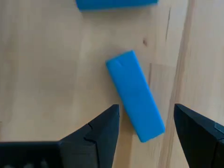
Q: So how far away from us is the blue bar at 135,95 in this picture (inches)?
A: 4.9
Q: I need to point straight at the blue bar at 135,95. How much left/right, how much up/down (inches)? Count right and down as positive.
A: -0.4, -0.1
